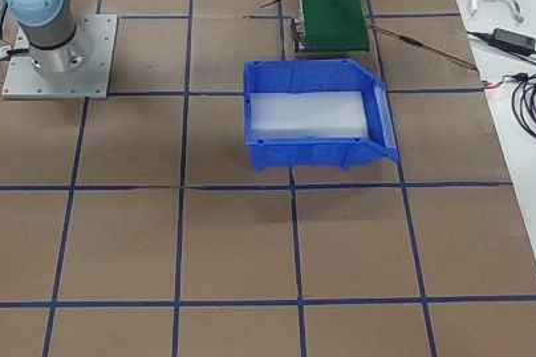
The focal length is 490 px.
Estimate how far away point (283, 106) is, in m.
1.124
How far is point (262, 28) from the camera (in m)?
1.276
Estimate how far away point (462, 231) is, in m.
1.004
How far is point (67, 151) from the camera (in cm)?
110.7
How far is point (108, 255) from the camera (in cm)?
99.2
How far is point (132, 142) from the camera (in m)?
1.117
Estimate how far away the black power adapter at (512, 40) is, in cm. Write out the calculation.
Physical span ≈ 11.5 cm
Edges: (491, 35), (533, 46)
Span in pixels = √((533 - 491)² + (46 - 35)²) = 43 px
Depth = focal length × physical span / span in pixels = 490 × 11.5 / 43 = 131.0 cm
